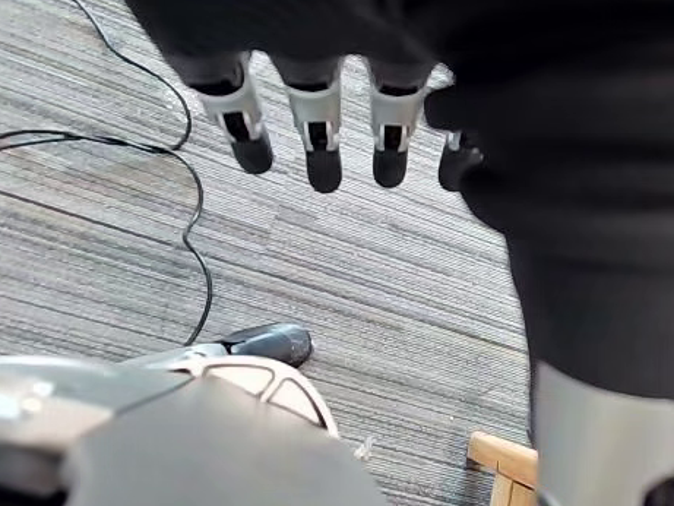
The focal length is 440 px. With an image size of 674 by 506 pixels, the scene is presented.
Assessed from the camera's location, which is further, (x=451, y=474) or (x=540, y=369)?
(x=451, y=474)

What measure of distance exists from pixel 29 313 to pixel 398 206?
0.464 meters

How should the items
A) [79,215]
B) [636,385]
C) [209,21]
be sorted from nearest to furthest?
[636,385] < [209,21] < [79,215]

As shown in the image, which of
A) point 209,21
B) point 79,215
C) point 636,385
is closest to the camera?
point 636,385

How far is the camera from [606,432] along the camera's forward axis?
2.52 inches

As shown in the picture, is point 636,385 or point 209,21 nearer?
point 636,385

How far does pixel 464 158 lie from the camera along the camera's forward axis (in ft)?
0.561

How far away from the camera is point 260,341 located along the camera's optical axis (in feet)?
1.773

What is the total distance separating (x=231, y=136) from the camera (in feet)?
0.520

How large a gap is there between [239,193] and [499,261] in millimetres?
388

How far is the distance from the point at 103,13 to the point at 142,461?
25.44 inches

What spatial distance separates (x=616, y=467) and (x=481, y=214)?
44mm

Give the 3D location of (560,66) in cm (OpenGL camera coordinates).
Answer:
(2.3, 1.9, -4.3)

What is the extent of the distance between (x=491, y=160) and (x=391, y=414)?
57.7 cm

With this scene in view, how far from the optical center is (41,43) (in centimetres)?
57.0

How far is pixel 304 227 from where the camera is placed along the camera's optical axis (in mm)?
600

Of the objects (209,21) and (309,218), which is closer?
(209,21)

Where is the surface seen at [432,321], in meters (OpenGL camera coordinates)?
(0.134, -0.096, -0.613)

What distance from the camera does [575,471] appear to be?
2.73 inches

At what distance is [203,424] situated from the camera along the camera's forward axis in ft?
0.493

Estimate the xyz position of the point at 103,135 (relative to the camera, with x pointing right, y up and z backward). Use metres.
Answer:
(-0.289, 0.146, -0.568)

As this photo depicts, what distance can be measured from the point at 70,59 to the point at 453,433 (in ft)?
2.272

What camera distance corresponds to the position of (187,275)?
22.16 inches
